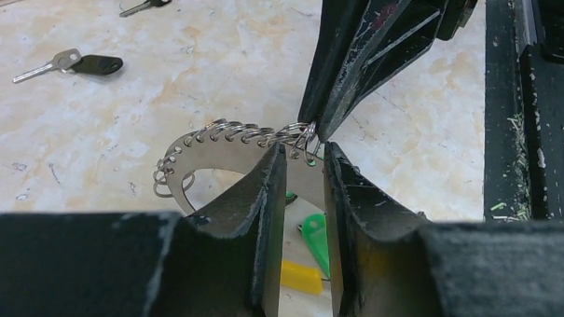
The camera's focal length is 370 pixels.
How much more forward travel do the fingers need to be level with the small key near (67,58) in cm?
15.0 cm
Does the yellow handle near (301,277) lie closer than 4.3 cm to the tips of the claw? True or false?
False
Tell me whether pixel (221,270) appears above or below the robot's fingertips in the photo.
Below
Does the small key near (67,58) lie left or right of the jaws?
Left
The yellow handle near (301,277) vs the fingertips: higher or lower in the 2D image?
Lower
